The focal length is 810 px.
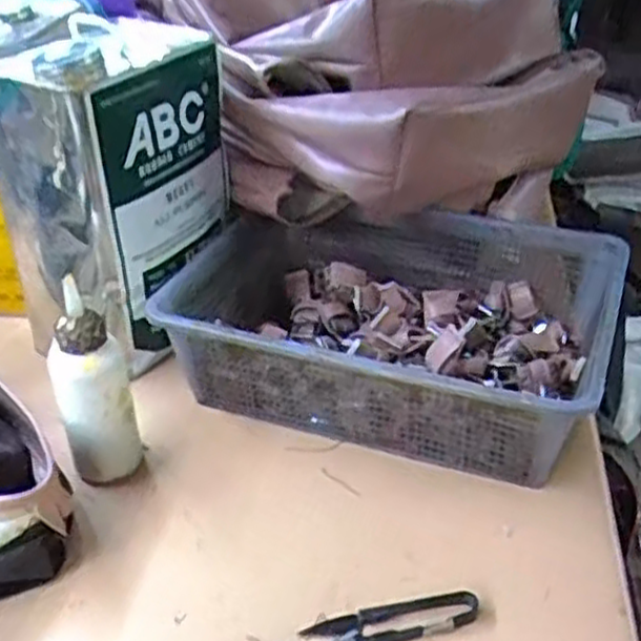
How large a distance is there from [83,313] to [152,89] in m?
0.175

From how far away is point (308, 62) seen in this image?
2.198 ft

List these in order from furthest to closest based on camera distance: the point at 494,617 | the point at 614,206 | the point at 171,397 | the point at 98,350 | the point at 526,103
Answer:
the point at 614,206, the point at 526,103, the point at 171,397, the point at 98,350, the point at 494,617

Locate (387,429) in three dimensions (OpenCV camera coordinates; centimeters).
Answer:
(4.5, 7.4, 54.6)

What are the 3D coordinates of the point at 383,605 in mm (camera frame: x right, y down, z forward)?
(35, 162, 453)

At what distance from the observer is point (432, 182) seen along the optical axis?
0.698m

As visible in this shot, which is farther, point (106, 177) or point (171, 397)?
point (171, 397)

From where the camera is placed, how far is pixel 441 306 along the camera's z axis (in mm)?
604

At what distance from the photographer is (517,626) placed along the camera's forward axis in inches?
17.42

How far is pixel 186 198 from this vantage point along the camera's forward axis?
622 mm

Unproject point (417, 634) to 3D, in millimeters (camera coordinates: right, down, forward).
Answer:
(53, 170, 433)

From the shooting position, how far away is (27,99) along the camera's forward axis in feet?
1.726

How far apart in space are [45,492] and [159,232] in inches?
8.82

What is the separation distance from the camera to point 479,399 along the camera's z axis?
48.4 cm

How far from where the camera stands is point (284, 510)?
0.520m

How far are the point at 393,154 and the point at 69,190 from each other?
227mm

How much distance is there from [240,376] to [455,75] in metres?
0.597

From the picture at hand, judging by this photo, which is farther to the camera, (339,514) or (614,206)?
(614,206)

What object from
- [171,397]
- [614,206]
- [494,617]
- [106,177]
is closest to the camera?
[494,617]

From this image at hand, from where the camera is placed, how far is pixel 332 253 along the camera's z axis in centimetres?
72.6

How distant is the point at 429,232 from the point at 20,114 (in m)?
0.325

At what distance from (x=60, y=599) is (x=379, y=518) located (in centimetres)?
19.6

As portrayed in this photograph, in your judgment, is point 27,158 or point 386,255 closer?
point 27,158
